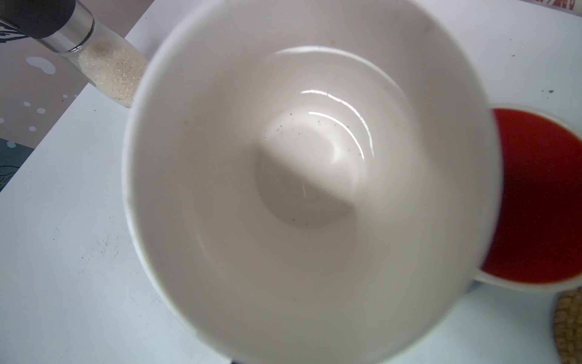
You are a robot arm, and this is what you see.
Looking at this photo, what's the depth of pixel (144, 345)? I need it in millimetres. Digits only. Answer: 189
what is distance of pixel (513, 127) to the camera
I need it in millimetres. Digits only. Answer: 108
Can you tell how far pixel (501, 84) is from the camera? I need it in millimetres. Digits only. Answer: 196
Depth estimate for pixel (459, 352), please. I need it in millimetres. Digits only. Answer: 153
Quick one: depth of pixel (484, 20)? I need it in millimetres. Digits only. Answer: 215
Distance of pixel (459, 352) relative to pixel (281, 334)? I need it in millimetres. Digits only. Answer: 177
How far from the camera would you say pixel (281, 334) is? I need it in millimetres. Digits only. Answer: 62
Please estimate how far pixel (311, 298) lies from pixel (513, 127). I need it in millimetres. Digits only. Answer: 134
